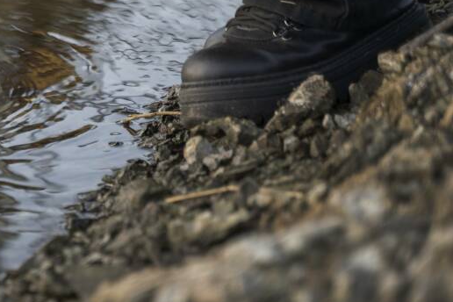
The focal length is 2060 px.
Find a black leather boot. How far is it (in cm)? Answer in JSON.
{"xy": [284, 60], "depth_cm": 204.0}
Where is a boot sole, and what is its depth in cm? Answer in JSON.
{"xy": [284, 82], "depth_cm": 204.0}
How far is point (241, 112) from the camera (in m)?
2.06
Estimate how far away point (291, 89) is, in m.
2.04
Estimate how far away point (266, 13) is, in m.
2.07
